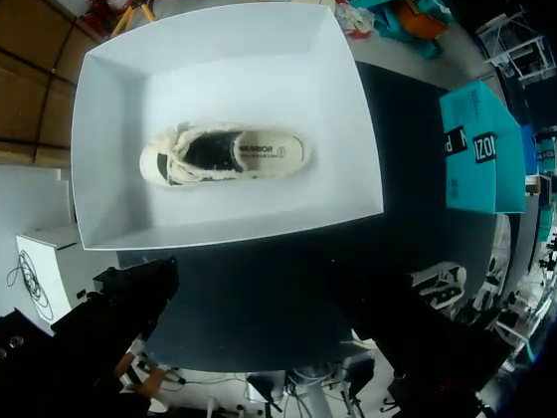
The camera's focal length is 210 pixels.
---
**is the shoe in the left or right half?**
left

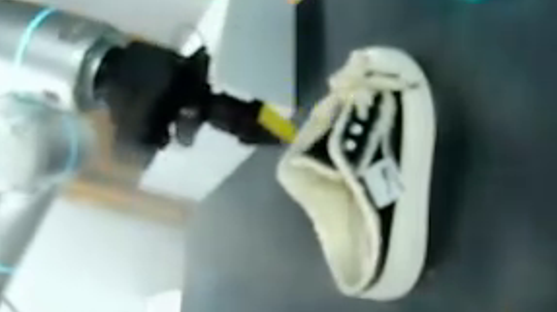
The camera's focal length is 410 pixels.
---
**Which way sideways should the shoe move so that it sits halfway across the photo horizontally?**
left

